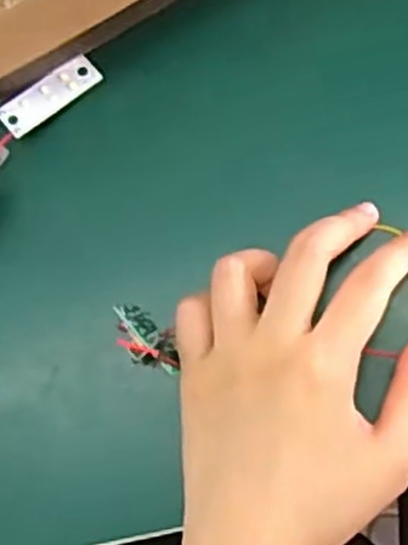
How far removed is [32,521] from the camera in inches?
13.56

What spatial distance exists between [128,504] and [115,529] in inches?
0.45

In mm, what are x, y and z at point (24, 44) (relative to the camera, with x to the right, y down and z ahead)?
(-68, -87, 324)

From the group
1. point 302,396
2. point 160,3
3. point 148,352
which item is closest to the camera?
point 302,396

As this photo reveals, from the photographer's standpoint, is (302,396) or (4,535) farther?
(4,535)

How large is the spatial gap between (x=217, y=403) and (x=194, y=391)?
0.01 metres

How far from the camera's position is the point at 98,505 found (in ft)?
1.12

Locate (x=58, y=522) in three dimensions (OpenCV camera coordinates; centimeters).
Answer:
(-5.9, 10.2, 34.3)

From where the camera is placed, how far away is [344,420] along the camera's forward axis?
0.29 m

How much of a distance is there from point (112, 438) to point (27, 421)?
0.04 meters

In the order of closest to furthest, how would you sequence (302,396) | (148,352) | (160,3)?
(302,396)
(148,352)
(160,3)

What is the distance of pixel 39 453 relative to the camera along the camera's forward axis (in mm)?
346

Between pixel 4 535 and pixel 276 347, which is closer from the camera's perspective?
pixel 276 347

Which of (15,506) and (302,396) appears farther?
(15,506)

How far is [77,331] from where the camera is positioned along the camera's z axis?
0.35 m

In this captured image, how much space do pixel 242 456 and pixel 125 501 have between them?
71 mm

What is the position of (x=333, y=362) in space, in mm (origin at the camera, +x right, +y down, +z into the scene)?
(45, 31, 292)

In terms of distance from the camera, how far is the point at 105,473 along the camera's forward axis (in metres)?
0.34

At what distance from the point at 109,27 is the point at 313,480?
20.2 cm

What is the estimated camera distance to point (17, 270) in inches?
14.03

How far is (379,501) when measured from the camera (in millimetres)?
293

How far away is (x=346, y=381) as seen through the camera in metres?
0.29

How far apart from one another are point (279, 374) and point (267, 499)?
0.04 m
